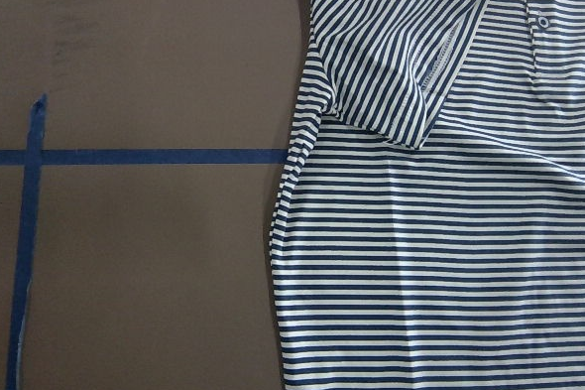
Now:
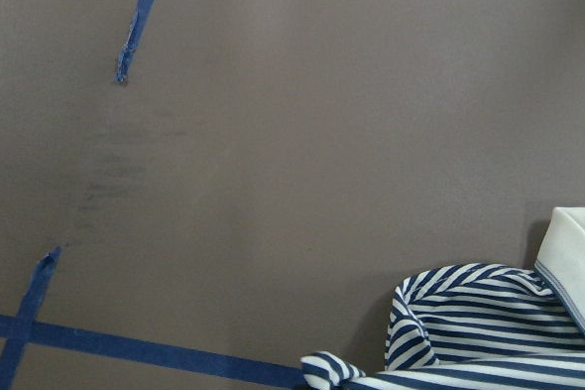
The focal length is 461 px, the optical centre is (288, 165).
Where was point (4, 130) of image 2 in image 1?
out of view
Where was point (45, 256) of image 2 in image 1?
[35, 102]
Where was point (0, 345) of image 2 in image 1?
[20, 171]
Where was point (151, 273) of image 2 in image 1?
[124, 101]
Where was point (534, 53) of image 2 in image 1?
out of view
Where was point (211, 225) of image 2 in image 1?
[164, 59]
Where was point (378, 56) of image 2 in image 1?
out of view
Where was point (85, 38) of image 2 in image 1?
out of view
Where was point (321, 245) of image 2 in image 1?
[255, 60]
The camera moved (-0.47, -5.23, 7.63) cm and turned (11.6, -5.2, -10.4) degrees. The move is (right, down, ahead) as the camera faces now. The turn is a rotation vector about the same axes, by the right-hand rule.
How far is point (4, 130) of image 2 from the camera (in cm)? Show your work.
Same point in image 1: out of view, so can't triangulate
Depth ≈ 26.6 cm
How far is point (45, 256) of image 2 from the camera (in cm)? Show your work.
Same point in image 1: (35, 102)
Lens distortion: small
Without the rotation = (35, 102) rotated by (-11.6, 5.2, 10.4) degrees = (97, 158)
Parallax in y = 158 - 256 = -98 px
Pixels from centre = 158 - 165 = -7 px
Depth = (focal length · move down - pixels from centre · move ahead) / parallax = (461 · (-5.23) - (-7) · 7.63) / (-98) = (-2411.03 - (-53.41)) / (-98) = -2357.62 / (-98) = 24.1 cm
